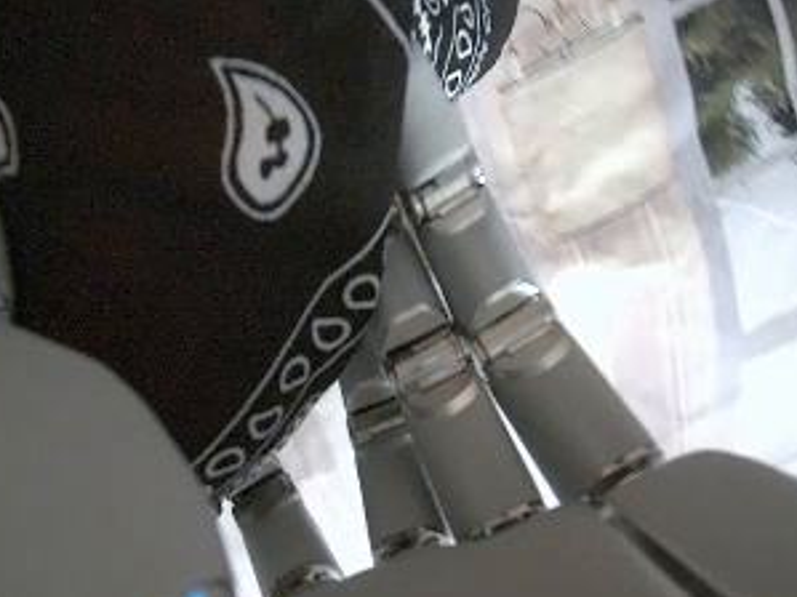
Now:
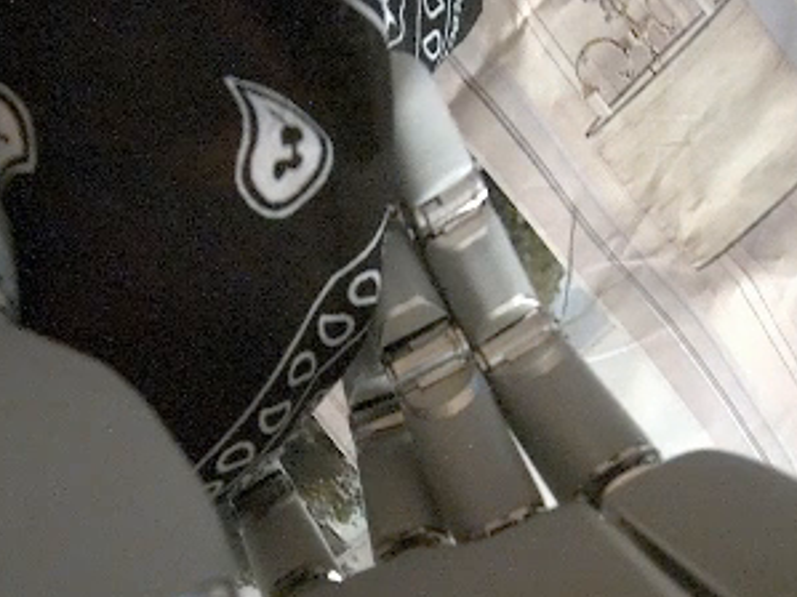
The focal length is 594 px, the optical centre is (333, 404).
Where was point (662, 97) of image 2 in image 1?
[564, 83]
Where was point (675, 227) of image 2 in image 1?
[544, 201]
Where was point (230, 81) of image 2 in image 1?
moved
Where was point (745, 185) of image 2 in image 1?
[603, 185]
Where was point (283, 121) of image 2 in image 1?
moved
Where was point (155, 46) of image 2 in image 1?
moved
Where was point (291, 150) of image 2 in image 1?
moved
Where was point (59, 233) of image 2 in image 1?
moved
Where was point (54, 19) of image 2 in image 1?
moved
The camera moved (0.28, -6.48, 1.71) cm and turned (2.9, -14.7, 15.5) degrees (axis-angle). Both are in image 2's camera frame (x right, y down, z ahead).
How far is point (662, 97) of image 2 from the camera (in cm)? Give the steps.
Same point in image 1: (564, 83)
Lens distortion: small, but non-square pixels can throw off triangulation
Estimated depth ≈ 36.5 cm
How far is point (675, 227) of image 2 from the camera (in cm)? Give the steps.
Same point in image 1: (544, 201)
Lens distortion: small, but non-square pixels can throw off triangulation
Estimated depth ≈ 37.6 cm
